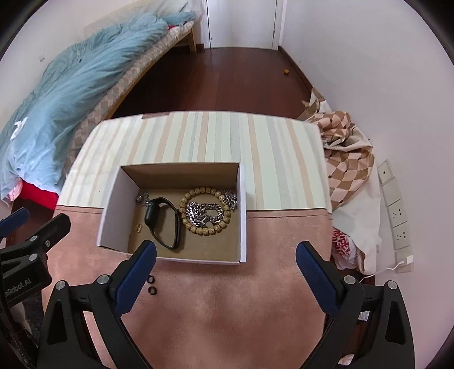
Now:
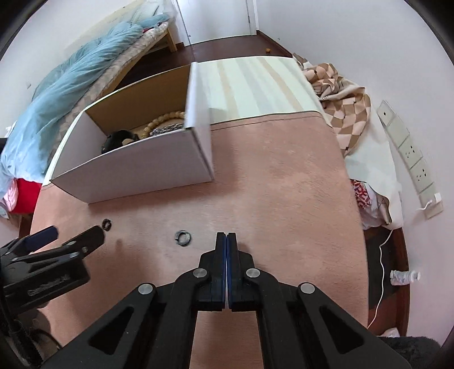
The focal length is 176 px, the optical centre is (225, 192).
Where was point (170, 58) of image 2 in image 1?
[188, 58]
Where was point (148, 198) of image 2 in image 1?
[188, 267]
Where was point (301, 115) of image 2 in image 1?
[311, 212]
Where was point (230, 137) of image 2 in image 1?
[255, 228]
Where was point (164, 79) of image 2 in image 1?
[209, 166]
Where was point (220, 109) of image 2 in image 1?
[249, 194]
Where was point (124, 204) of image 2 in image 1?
[165, 266]
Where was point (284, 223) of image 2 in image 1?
[279, 298]
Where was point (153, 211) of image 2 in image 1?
[192, 279]
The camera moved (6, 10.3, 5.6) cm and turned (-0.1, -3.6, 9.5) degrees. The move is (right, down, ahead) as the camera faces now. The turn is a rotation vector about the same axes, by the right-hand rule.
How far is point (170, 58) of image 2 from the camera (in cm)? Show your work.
In image 1: (188, 58)
Lens distortion: too large to triangulate
Depth by eye ≈ 144.2 cm
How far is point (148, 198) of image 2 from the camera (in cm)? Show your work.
In image 1: (188, 267)
Lens distortion: too large to triangulate
Depth by eye ≈ 16.9 cm
